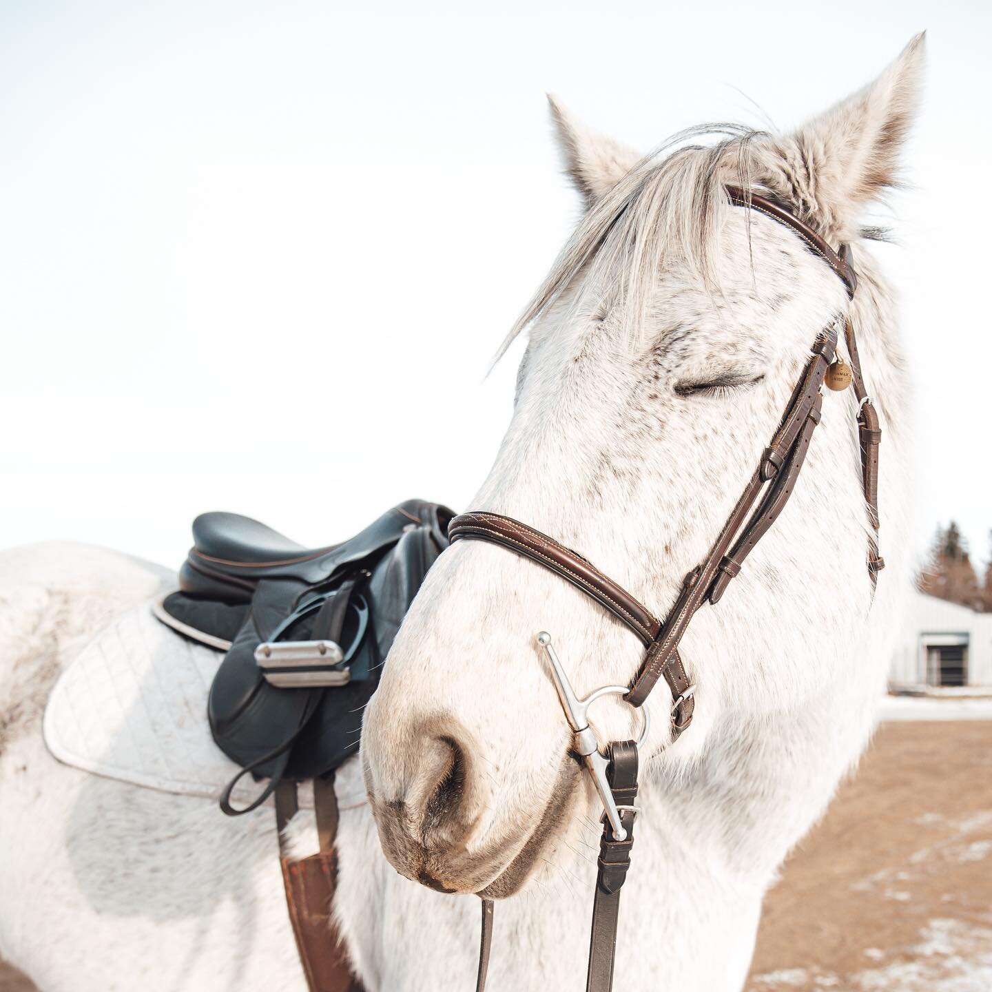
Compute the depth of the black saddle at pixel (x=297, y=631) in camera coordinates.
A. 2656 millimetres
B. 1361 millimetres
B
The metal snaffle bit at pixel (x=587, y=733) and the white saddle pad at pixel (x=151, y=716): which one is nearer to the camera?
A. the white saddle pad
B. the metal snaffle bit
B
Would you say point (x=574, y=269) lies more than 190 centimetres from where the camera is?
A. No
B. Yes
A
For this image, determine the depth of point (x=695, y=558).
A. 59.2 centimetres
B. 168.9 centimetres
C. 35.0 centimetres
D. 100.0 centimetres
D
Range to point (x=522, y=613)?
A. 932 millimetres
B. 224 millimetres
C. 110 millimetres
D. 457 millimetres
A
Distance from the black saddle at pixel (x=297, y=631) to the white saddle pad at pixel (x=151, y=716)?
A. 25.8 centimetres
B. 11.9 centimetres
A
